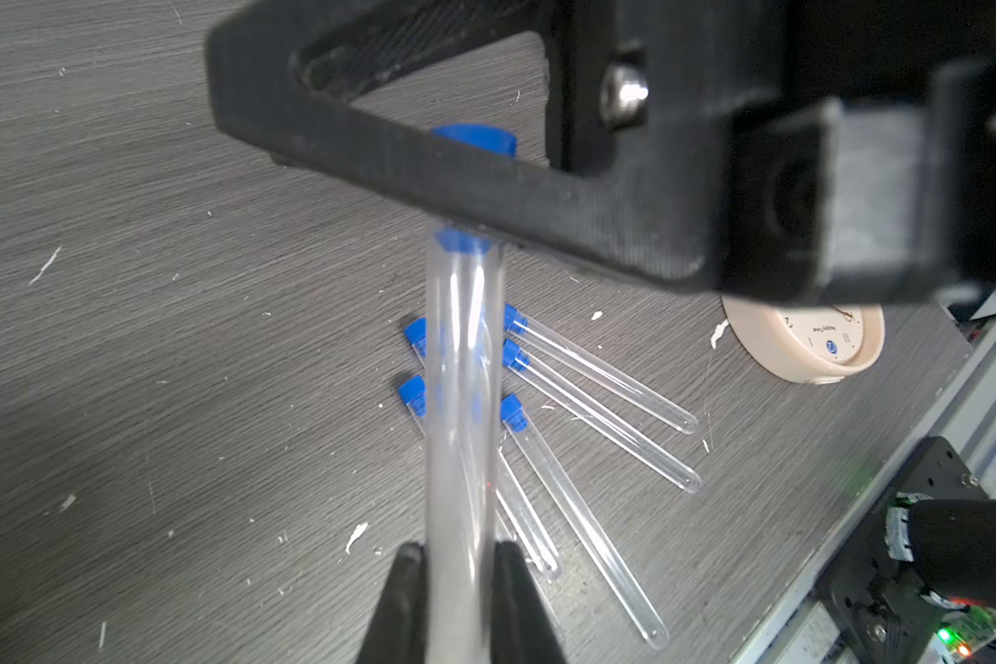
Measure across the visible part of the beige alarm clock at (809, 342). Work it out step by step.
Actual size ≈ 10.9 cm
Edges: (737, 337), (881, 347)
Apparent size = √((881 − 737)² + (347 − 337)²) = 144 px
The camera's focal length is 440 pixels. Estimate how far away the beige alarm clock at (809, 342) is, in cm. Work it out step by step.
Distance = focal length × actual size / apparent size = 440 × 10.9 / 144 = 33.3 cm
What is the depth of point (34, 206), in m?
0.242
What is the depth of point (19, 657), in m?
0.183
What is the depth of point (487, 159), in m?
0.061
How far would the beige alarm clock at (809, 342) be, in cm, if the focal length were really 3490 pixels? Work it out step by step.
Distance = focal length × actual size / apparent size = 3490 × 10.9 / 144 = 264.2 cm
